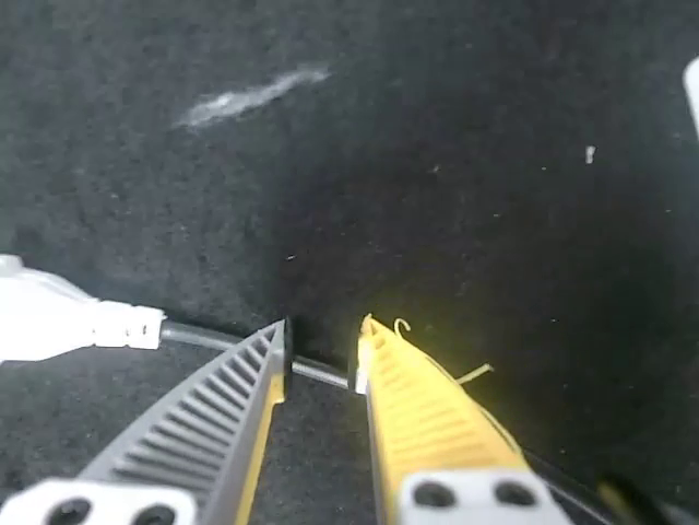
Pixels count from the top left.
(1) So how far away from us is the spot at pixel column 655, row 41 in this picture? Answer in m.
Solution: 0.108m.
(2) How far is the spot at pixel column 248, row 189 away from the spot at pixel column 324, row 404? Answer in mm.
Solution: 62mm.
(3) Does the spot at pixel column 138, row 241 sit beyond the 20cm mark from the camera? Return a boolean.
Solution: False
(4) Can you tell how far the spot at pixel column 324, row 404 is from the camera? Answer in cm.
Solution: 13.7cm.
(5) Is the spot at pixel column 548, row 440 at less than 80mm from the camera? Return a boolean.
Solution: False
